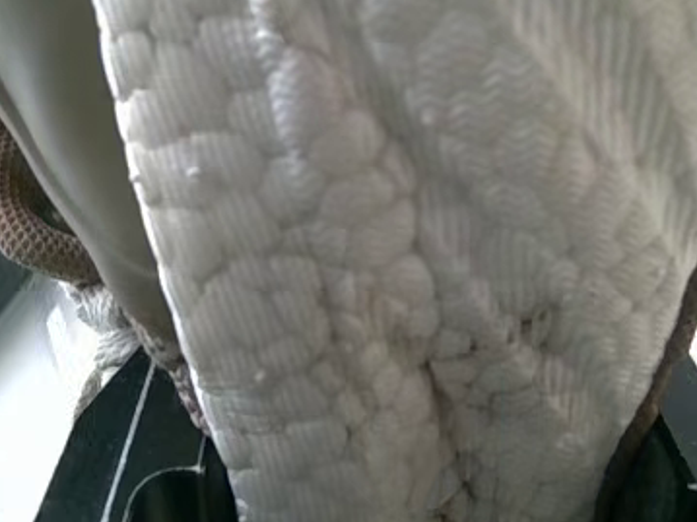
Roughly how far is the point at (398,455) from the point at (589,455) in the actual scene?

About 0.017 m.

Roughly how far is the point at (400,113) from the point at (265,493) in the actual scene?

About 0.033 m.

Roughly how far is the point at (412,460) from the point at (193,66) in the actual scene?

About 0.037 m.

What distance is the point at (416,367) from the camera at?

About 0.061 m.

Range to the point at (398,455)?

About 0.062 m.

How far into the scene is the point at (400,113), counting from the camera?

About 0.062 m.

